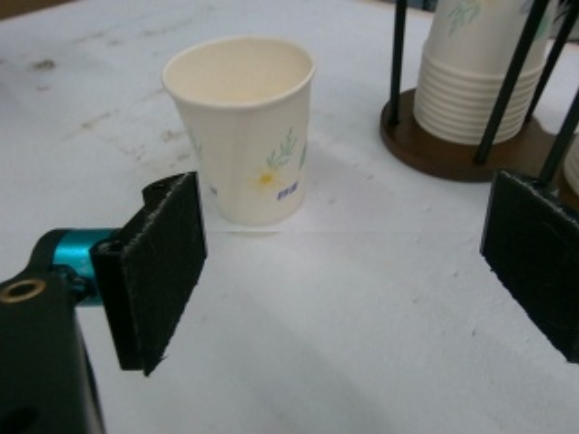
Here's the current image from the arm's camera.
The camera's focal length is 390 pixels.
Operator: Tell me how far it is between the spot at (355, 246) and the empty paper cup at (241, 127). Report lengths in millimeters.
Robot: 85 mm
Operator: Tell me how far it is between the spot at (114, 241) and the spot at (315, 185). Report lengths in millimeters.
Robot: 178 mm
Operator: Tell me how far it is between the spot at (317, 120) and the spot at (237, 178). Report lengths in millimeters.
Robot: 123 mm
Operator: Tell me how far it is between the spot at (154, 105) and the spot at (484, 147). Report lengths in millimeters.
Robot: 252 mm
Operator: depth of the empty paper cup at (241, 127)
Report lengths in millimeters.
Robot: 169 mm
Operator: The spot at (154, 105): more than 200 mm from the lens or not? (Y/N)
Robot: Y
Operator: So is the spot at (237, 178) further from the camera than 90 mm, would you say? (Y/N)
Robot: Y
